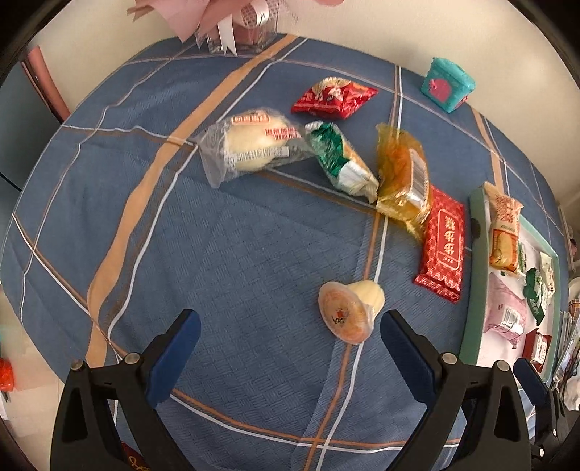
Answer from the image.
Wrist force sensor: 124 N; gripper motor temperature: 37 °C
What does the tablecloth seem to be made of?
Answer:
Fabric
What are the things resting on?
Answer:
They are on a round table covered with a dark blue-grey striped cloth.
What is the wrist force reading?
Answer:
It reads 124 N
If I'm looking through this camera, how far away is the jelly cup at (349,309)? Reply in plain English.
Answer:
The depth of the jelly cup at (349,309) is 13.5 cm.
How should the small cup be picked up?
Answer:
Grip it gently around its sides so it doesn't get squashed.
